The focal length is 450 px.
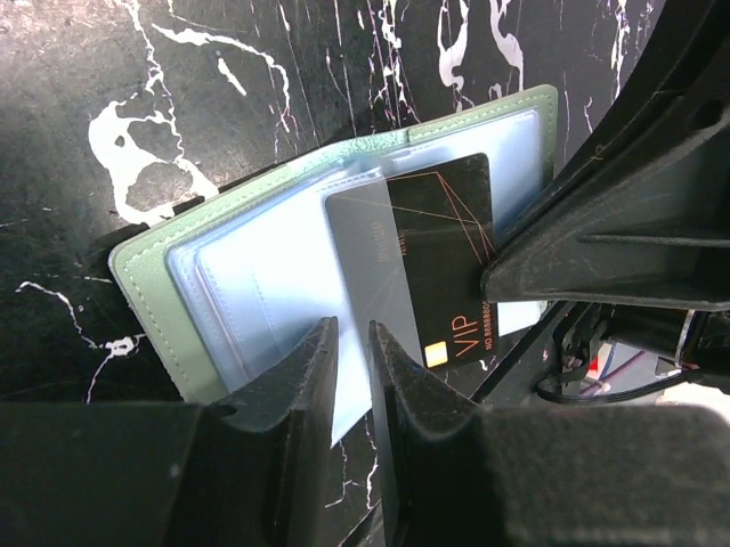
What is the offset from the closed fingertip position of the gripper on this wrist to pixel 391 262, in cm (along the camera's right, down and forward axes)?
(1.4, -2.3, 0.4)

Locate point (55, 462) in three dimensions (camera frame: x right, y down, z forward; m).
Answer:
(-0.021, 0.013, 0.031)

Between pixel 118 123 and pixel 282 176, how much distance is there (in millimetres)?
46

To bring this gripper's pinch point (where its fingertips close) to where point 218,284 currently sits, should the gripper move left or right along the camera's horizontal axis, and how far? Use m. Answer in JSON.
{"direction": "left", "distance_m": 0.036}

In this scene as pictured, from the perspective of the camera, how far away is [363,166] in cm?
14.2

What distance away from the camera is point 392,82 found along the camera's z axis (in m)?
0.16

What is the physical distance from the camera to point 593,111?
28.4 cm

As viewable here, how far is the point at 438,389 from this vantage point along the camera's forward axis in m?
0.09

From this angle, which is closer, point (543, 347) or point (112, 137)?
point (112, 137)

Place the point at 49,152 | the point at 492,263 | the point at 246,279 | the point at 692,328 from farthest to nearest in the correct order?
the point at 692,328 > the point at 492,263 > the point at 246,279 > the point at 49,152

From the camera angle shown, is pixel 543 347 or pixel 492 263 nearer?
pixel 492 263

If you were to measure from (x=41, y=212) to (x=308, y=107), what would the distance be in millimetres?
79

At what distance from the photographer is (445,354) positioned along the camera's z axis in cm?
17.4

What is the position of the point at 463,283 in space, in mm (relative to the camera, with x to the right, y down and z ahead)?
(39, 2, 163)

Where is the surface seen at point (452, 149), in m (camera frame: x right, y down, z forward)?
(0.031, -0.042, 0.146)

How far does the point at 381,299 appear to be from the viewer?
159 millimetres

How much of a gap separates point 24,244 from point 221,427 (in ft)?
0.30

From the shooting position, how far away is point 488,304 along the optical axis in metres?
0.17

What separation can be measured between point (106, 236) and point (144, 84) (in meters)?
0.04

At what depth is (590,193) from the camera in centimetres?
13.8

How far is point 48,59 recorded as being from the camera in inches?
3.65

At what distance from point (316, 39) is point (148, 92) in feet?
0.18

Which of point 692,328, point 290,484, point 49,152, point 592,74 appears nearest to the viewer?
point 290,484

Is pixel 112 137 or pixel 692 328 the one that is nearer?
pixel 112 137

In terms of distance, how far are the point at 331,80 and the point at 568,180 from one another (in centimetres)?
8.5

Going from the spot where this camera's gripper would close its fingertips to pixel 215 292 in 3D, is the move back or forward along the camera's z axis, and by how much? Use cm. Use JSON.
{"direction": "back", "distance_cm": 2.6}

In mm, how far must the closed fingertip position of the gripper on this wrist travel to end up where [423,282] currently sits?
32
